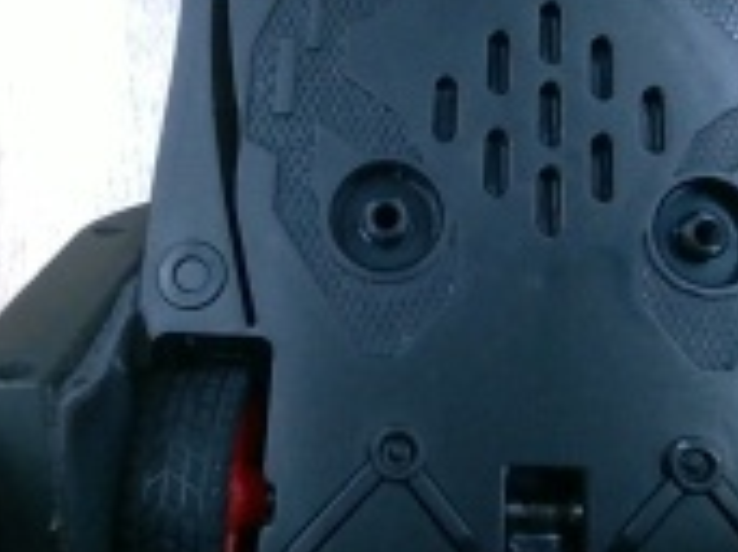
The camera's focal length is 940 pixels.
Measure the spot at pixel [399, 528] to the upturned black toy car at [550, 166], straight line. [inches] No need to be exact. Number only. 1
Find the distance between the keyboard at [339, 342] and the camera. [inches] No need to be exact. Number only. no keyboard visible
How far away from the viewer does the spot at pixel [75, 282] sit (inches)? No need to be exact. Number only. 3
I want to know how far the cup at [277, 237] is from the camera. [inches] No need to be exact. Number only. not in the image
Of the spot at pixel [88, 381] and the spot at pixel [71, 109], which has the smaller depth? spot at pixel [88, 381]
